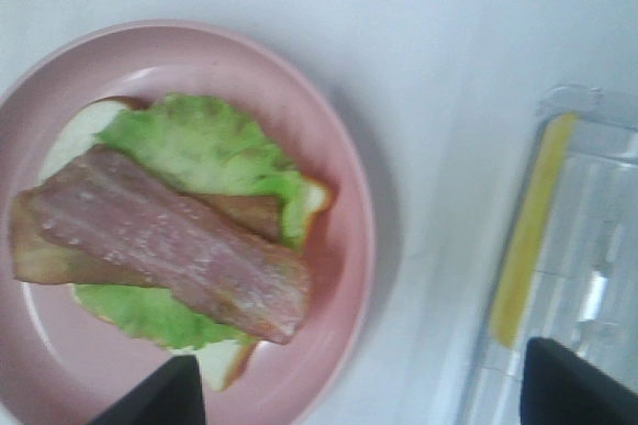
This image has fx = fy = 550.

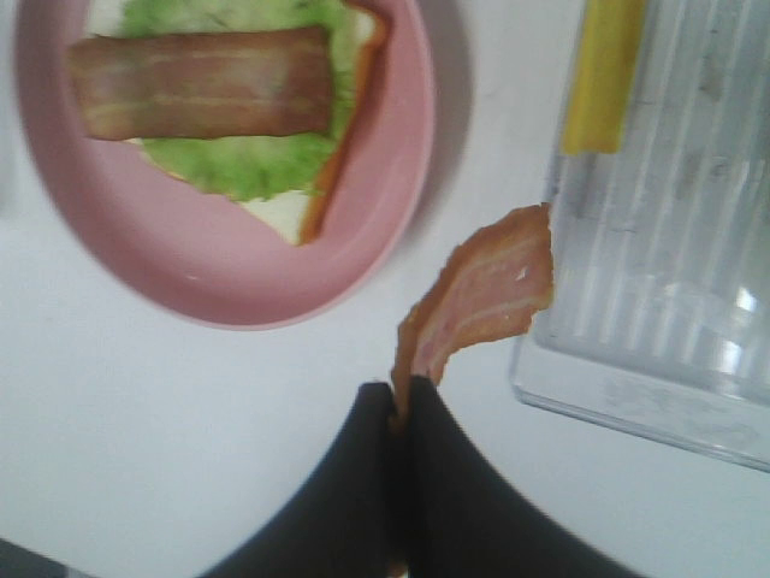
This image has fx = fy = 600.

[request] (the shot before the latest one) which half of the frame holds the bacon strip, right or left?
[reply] Left
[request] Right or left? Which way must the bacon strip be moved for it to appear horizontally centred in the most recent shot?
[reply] Right
